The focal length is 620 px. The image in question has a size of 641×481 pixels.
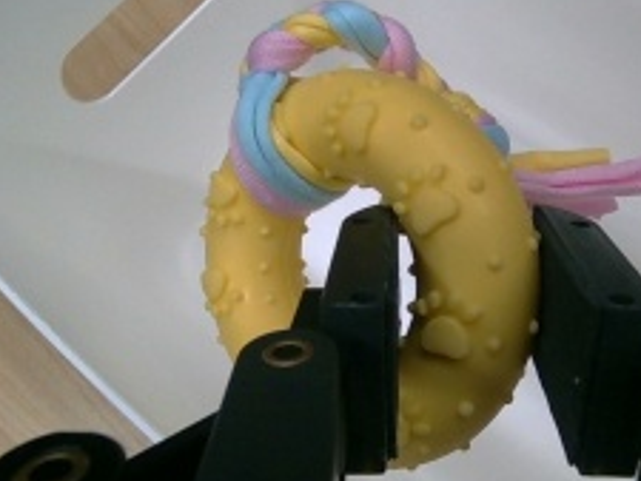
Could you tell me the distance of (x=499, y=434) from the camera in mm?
243

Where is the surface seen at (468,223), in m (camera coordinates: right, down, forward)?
(0.022, -0.002, 0.088)

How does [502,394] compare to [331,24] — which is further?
[331,24]

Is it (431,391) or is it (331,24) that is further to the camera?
(331,24)

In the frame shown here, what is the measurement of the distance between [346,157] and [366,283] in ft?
0.080

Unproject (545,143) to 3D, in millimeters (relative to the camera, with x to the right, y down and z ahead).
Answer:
(104, -45, 273)

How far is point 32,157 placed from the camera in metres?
0.225

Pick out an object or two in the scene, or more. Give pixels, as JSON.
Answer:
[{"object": "yellow ring toy", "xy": [477, 271]}]

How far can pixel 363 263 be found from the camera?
0.087 metres

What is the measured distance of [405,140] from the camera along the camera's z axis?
3.60 inches

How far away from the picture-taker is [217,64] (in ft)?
0.880

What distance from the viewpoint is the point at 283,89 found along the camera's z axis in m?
0.106

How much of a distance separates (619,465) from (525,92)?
0.701ft

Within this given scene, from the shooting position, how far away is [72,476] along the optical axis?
0.209ft

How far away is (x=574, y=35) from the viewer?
21.5 centimetres

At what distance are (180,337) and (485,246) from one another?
0.675ft

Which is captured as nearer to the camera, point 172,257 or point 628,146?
point 628,146
